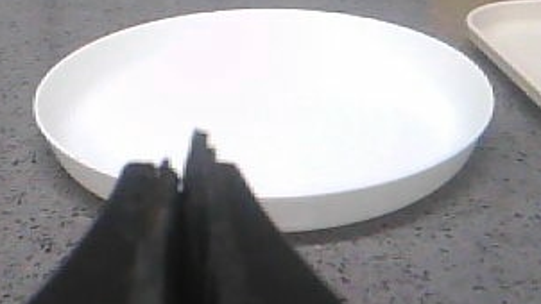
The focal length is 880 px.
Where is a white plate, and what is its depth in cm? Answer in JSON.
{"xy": [264, 102], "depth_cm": 39.2}
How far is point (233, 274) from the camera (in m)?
0.087
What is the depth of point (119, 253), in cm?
9.2
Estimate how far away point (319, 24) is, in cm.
43.9
